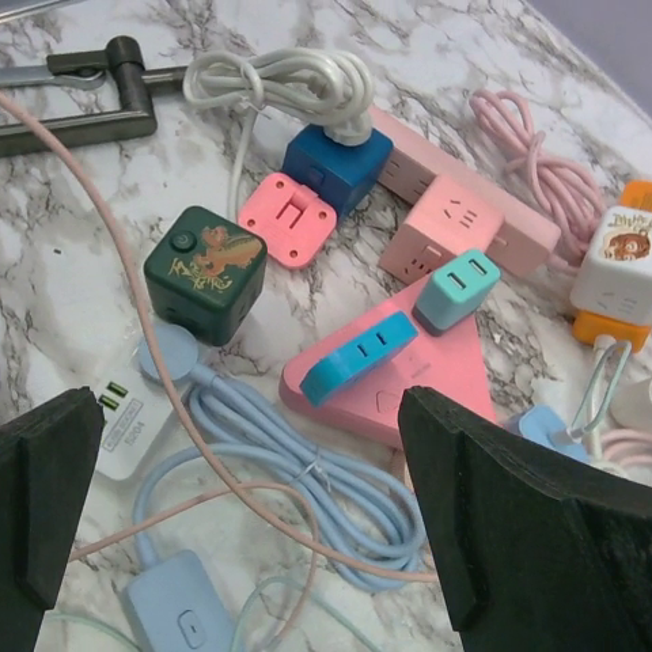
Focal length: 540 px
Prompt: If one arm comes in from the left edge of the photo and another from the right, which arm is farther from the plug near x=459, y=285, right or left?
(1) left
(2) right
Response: (1)

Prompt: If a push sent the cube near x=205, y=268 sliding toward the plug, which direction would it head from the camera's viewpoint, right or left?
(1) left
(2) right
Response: (2)

